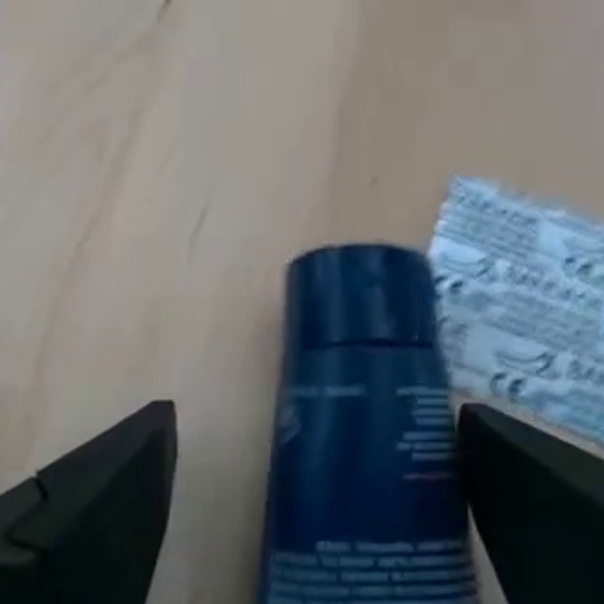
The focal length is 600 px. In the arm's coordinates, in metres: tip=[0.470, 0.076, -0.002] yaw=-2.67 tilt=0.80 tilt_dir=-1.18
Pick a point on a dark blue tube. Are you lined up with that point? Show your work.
Dark blue tube: at (367, 597)
Spot straight below the gripper: (326, 428)
Offset right in the picture ≈ 0.004 m
Offset up in the picture ≈ -0.028 m
Picture right, in the arm's axes = (cos(yaw), sin(yaw)) = (cos(-2.67), sin(-2.67)) = (-0.891, -0.454)
Picture up, in the arm's axes = (-sin(yaw), cos(yaw)) = (0.454, -0.891)
Move = offset right × picture right + offset up × picture up = 0.004 × (-0.891, -0.454) + (-0.028) × (0.454, -0.891) = (-0.016, 0.023) m
Goal = tip + move = (0.470, 0.076) + (-0.016, 0.023) = (0.454, 0.099) m
Length of the move = √((-0.016)² + 0.023²) = 0.028 m
Lined up (within 0.02 m)? 0.028 ≥ 0.02, so no
